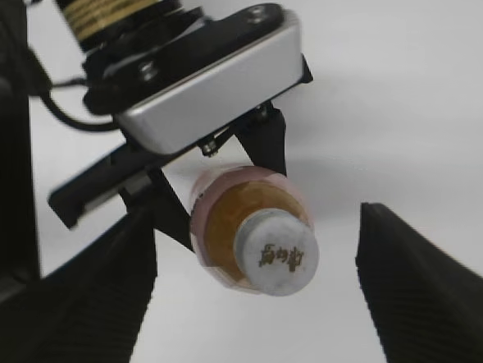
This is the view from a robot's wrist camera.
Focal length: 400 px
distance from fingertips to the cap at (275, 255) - 3.1cm.
